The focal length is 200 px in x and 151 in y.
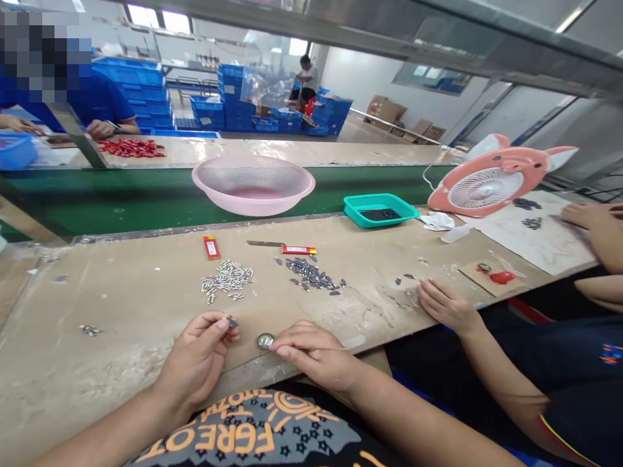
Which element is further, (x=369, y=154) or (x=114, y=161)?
(x=369, y=154)

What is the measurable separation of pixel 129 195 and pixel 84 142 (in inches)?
9.10

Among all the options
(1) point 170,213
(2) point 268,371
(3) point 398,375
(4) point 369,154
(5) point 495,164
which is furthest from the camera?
(4) point 369,154

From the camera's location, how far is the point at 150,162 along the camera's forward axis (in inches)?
26.36

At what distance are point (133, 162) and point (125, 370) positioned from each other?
811 millimetres

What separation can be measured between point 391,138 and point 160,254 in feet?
16.20

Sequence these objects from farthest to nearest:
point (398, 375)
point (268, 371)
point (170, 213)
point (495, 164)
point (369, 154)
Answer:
point (369, 154), point (495, 164), point (398, 375), point (170, 213), point (268, 371)

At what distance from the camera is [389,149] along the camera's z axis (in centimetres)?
140.9

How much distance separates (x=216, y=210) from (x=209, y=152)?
491 mm

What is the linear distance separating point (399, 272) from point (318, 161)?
0.74 metres

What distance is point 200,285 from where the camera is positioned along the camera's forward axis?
36.4 centimetres

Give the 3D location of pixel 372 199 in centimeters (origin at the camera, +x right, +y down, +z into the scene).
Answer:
(18.3, -14.2, 68.1)

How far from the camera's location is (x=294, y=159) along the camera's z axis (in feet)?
3.09

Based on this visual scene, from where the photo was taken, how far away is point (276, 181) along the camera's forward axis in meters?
0.62

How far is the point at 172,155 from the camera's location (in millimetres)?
742

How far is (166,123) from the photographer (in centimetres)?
147.4

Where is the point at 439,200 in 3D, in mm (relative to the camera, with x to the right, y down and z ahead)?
(439, -152, 805)

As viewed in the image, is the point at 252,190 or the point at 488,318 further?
the point at 488,318

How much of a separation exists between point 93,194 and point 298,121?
10.650 ft

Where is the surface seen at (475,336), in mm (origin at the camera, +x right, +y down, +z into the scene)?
(296, 253, 421)

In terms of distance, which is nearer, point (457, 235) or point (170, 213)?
point (170, 213)

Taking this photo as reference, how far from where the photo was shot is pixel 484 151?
671 mm

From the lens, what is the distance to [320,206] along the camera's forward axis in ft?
2.25
